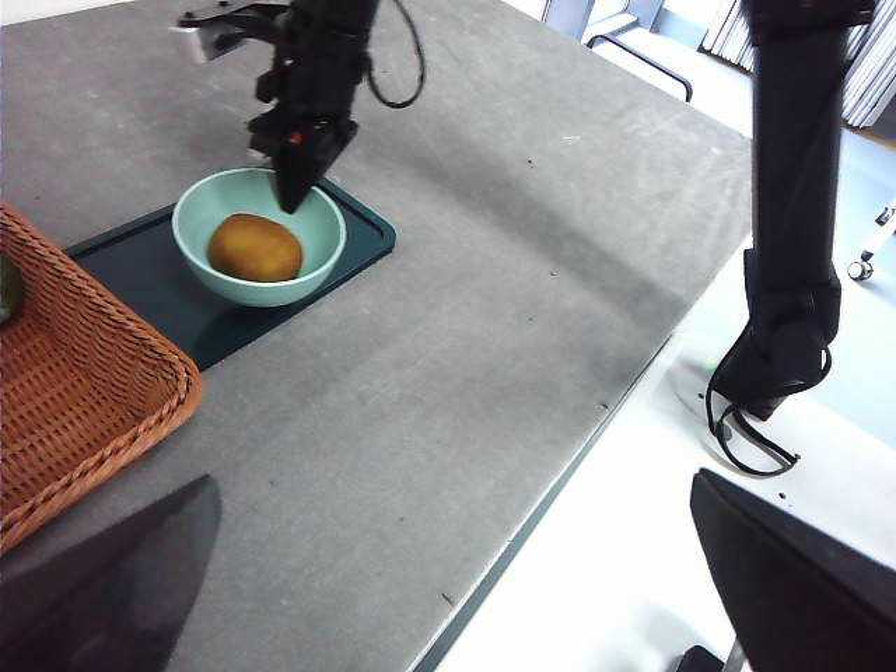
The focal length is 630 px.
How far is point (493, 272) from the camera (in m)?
0.631
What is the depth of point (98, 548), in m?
0.093
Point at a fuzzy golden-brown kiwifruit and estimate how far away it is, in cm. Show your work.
Location: (255, 248)
Opposite edges: (210, 237), (302, 260)
Size in the image = √((302 − 210)² + (260 − 237)²) = 95 px
True size ≈ 7.4 cm
Depth = focal length × true size ÷ size in the image = 630 × 7.4 ÷ 95 = 49.1 cm
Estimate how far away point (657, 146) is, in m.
0.878
